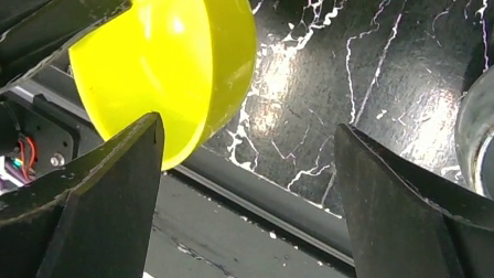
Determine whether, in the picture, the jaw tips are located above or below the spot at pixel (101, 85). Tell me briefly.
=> The jaw tips appear below the spot at pixel (101, 85) in the picture.
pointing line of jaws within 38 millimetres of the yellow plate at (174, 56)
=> Nope
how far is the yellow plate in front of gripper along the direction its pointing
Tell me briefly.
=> Around 83 millimetres to go.
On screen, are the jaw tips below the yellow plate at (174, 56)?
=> Yep.
